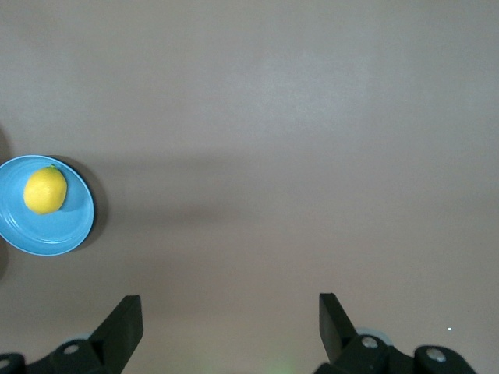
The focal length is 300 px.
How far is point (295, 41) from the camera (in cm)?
53.9
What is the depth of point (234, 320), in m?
0.655
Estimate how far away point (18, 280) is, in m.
0.626
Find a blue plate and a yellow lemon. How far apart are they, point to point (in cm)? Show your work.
Blue plate: at (71, 229), depth ≈ 59.3 cm
Yellow lemon: at (44, 190), depth ≈ 52.7 cm
Difference in the image plane ≈ 7.8 cm
Depth difference = 59.3 − 52.7 = 6.6 cm
Total distance = √(difference in the image plane² + depth difference²) = √(7.8² + 6.6²) = 10.2 cm
